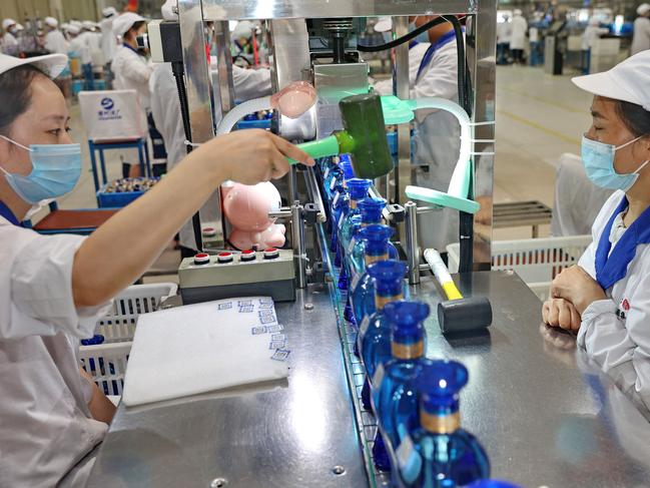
(1) please estimate depth for the glass bottle with gold cap @ x=399, y=367
Measure in m.
Solution: 1.32 m
(2) I'm trying to tell which is farther from the camera, the blue face mask @ x=606, y=164 or the white plastic basket @ x=532, y=259.
Solution: the white plastic basket
(3) Between the pink plastic object @ x=252, y=215 and the glass bottle with gold cap @ x=399, y=367, how far is it in m?
Solution: 0.93 m
(4) the pink plastic object @ x=252, y=215, width
Measure in m.
Solution: 0.16 m
